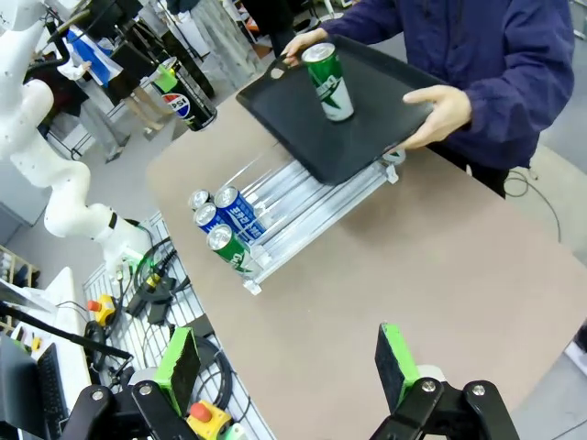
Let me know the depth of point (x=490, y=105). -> 17.0 inches
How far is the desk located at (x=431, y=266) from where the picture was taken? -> 21.5 inches
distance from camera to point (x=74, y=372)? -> 33.1 inches
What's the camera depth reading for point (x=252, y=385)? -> 21.9 inches
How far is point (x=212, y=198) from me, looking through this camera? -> 26.9 inches
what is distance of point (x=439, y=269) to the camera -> 21.1 inches
